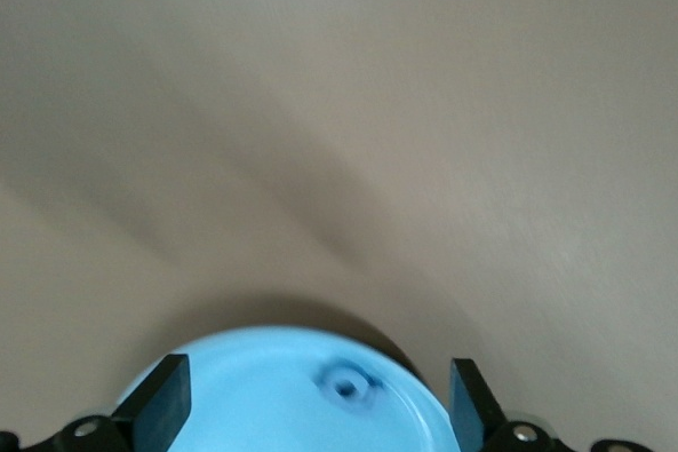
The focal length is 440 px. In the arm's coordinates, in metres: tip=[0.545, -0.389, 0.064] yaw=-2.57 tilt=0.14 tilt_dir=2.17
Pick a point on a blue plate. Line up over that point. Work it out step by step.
Blue plate: pixel (295, 404)
Going straight down, the gripper lands at: (328, 302)
Error right in the image ≈ -0.019 m
Error up in the image ≈ -0.058 m
Image right, in the arm's axes = (cos(yaw), sin(yaw)) = (cos(-2.57), sin(-2.57)) = (-0.841, -0.541)
Image up, in the arm's axes = (-sin(yaw), cos(yaw)) = (0.541, -0.841)
Move = error right * image right + error up * image up = -0.019 * (-0.841, -0.541) + (-0.058) * (0.541, -0.841) = (-0.015, 0.059) m
Goal = tip + move = (0.545, -0.389) + (-0.015, 0.059) = (0.530, -0.330) m
Length of the move = sqrt((-0.015)^2 + 0.059^2) = 0.061 m
Lined up before moving (within 0.02 m)? 0.061 >= 0.02, so no
